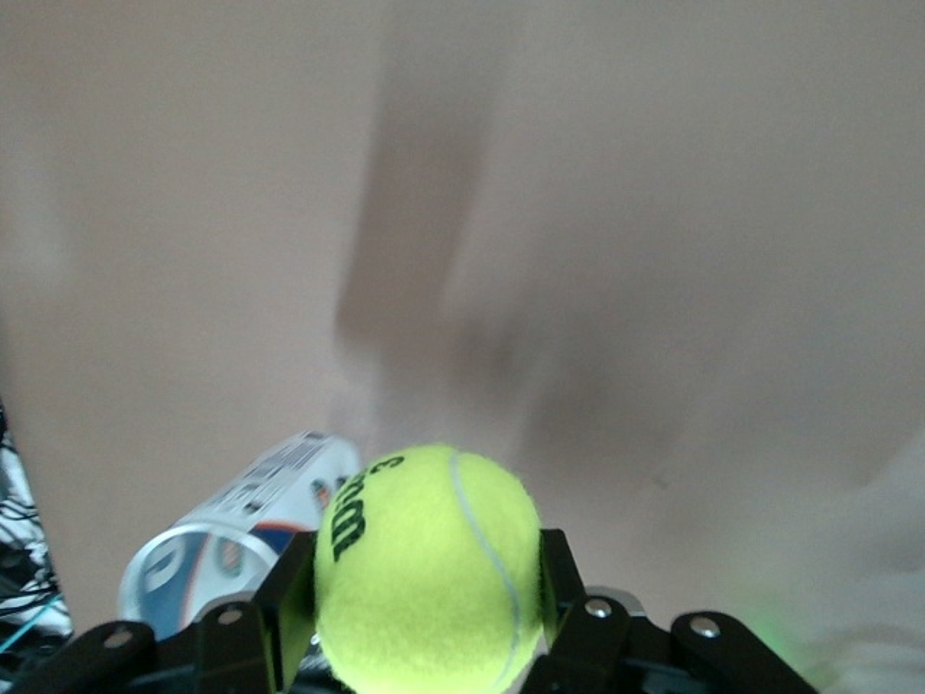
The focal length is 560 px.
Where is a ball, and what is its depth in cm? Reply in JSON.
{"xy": [428, 607], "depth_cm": 12.2}
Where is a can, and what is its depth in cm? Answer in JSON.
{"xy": [246, 509], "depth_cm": 25.0}
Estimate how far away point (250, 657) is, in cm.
9.6
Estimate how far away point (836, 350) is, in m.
0.443
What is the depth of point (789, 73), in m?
0.345
